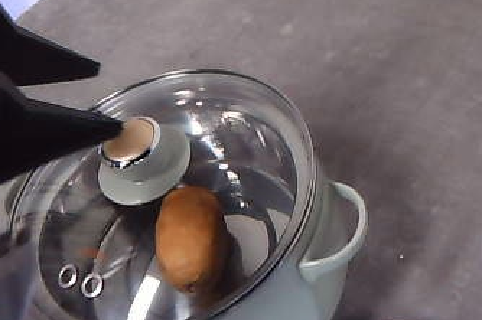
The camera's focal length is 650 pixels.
Prompt: Which way should the lid slide to get closer to the centre of the photo, left or right?
Options: right | left
Response: right

Prompt: If the robot was trying to centre the lid, did its aim overshoot to the right?
Options: no | yes
Response: yes

Prompt: In a camera coordinate system whose z axis points into the scene, would the potato sit at a lower z than the lid?
Options: yes | no
Response: no

Prompt: If they were matching objects, which would take up more pixels in this wrist-camera shot, the potato or the lid?
Options: the lid | the potato
Response: the lid

